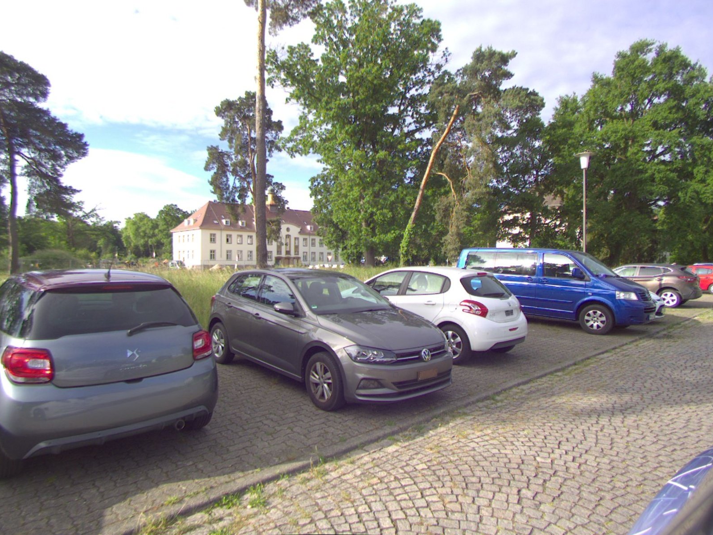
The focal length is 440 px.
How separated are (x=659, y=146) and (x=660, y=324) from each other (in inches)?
2084

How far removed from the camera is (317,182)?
7271 cm

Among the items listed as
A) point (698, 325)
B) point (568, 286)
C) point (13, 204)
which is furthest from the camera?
point (13, 204)

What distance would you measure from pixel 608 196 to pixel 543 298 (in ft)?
165

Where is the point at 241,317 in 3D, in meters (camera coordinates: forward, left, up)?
(6.15, 1.63, -0.67)

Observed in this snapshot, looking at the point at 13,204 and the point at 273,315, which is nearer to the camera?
the point at 273,315

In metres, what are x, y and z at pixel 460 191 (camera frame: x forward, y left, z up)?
(41.78, -9.62, 6.79)

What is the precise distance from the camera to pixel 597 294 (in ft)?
34.5

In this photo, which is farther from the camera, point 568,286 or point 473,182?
point 473,182

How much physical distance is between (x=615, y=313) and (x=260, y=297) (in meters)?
8.41

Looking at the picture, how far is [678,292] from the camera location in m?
17.0

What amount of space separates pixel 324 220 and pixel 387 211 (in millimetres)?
35943

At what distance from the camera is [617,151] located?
66.9 meters

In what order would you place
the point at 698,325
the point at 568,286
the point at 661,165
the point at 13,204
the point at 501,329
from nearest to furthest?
the point at 501,329, the point at 568,286, the point at 698,325, the point at 13,204, the point at 661,165

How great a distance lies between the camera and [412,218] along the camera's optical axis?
1629 inches

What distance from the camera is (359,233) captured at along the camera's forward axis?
45.5 metres

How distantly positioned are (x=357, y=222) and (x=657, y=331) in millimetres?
34188

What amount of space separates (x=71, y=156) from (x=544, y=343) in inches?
1706

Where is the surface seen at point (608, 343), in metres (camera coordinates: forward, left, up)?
(8.95, -4.87, -1.43)

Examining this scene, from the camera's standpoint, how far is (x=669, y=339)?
31.8 ft

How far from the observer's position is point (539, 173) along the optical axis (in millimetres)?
49056

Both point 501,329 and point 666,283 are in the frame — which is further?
point 666,283

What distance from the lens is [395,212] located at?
4483cm
